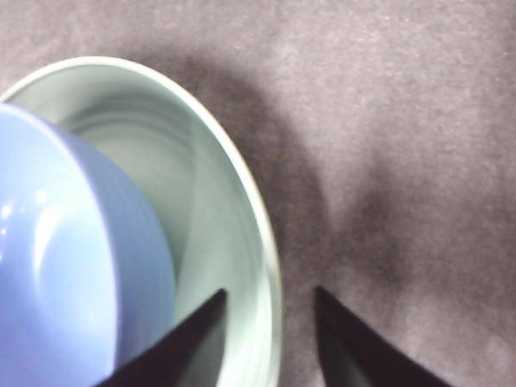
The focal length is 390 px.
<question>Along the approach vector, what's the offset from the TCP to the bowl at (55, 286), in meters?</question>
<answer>0.049 m ahead.</answer>
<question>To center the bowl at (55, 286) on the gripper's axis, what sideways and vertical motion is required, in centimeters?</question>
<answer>Go 9.7 cm left and 2.6 cm down.</answer>
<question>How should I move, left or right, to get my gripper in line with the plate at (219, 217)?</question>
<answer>Going by the photo, left.</answer>
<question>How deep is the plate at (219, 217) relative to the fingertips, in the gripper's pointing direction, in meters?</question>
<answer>Around 0.037 m to go.</answer>
